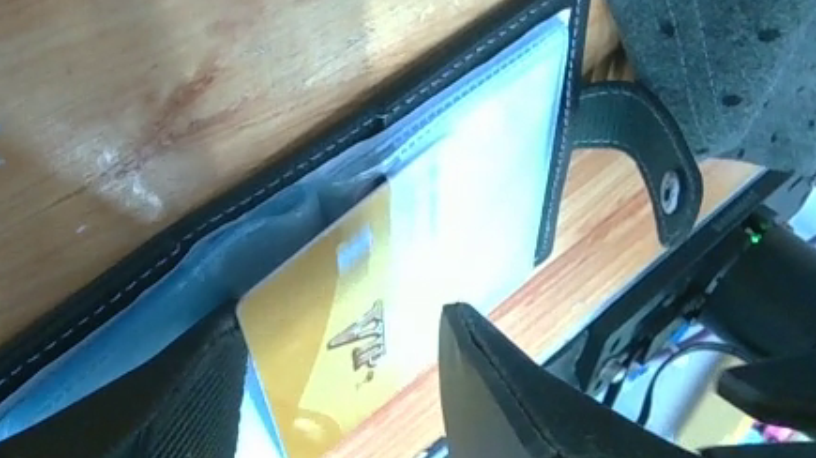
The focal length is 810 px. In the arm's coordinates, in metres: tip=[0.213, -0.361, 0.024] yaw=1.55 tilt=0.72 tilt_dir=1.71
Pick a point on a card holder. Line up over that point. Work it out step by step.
Card holder: at (227, 244)
Where the gripper would land: (304, 279)
Gap right in the picture ≈ -0.014 m
Gap up in the picture ≈ 0.017 m
Picture right, in the arm's axes = (cos(yaw), sin(yaw)) = (cos(1.55), sin(1.55)) = (0.021, 1.000)
Picture up, in the arm's axes = (-sin(yaw), cos(yaw)) = (-1.000, 0.021)
Move = gap right × picture right + gap up × picture up = -0.014 × (0.021, 1.000) + 0.017 × (-1.000, 0.021) = (-0.017, -0.014) m
Target = tip + move = (0.213, -0.361) + (-0.017, -0.014) = (0.196, -0.375) m
Length of the move = √((-0.017)² + (-0.014)²) = 0.022 m
Lined up to begin with (within 0.02 m)? 0.022 ≥ 0.02, so no
